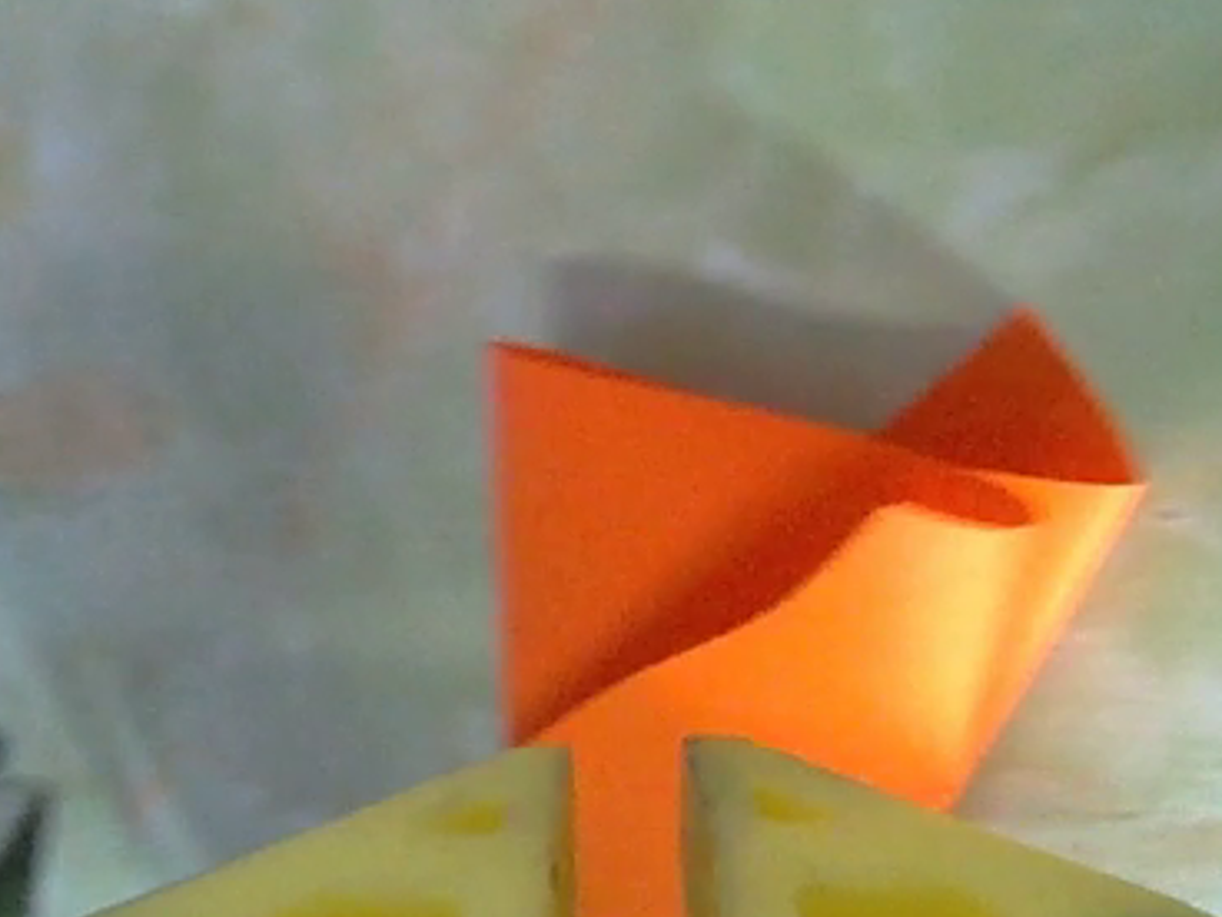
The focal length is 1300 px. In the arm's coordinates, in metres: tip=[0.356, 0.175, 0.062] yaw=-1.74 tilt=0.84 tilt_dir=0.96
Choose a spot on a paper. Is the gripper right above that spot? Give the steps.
Paper: at (841, 596)
Spot straight below the gripper: (975, 626)
Offset right in the picture ≈ -0.015 m
Offset up in the picture ≈ -0.001 m
Picture right, in the arm's axes = (cos(yaw), sin(yaw)) = (cos(-1.74), sin(-1.74)) = (-0.168, -0.986)
Picture up, in the arm's axes = (-sin(yaw), cos(yaw)) = (0.986, -0.168)
Move = offset right * picture right + offset up * picture up = -0.015 * (-0.168, -0.986) + (-0.001) * (0.986, -0.168) = (0.002, 0.015) m
Goal = tip + move = (0.356, 0.175) + (0.002, 0.015) = (0.358, 0.190) m
Distance to move = sqrt(0.002^2 + 0.015^2) = 0.015 m
Lined up (within 0.02 m)? 0.015 < 0.02, so yes
